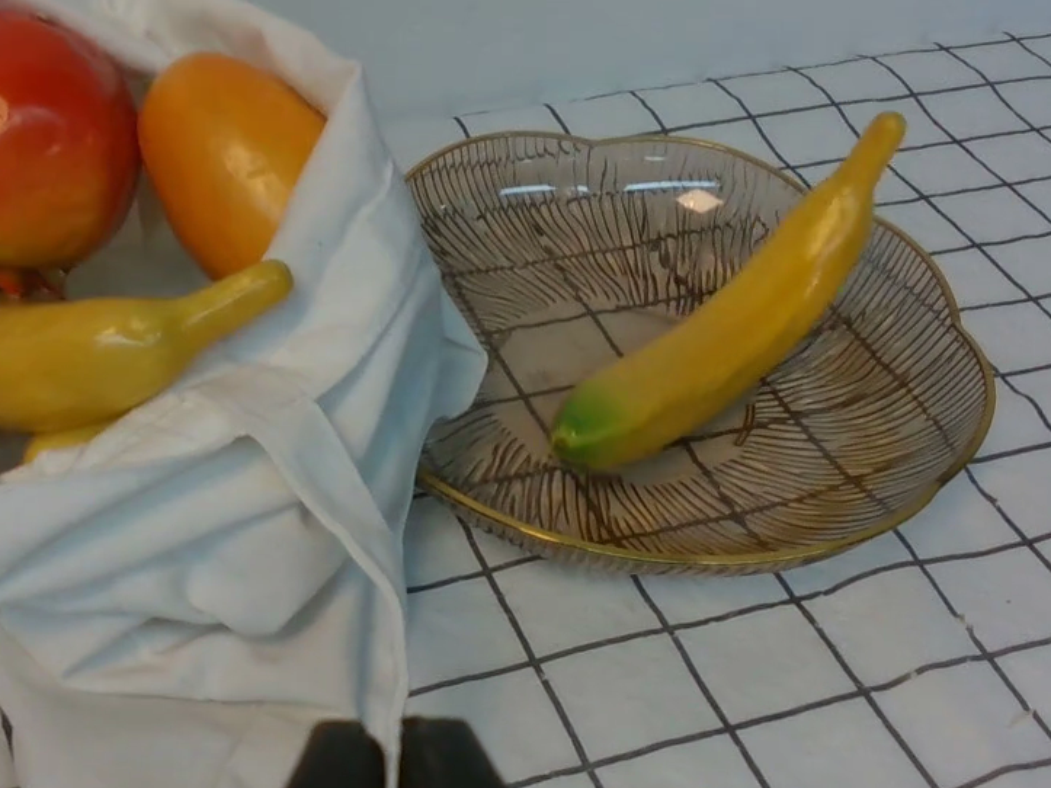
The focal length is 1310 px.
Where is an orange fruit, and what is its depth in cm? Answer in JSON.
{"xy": [226, 154], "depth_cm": 37.9}
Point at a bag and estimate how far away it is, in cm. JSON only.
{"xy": [159, 532], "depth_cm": 35.1}
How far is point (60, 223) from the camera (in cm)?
38.5
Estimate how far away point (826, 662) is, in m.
0.422
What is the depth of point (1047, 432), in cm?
50.5
